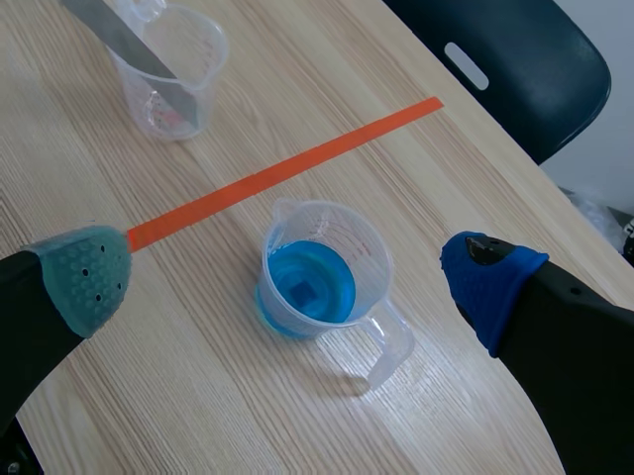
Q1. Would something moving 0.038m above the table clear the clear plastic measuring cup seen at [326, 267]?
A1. No

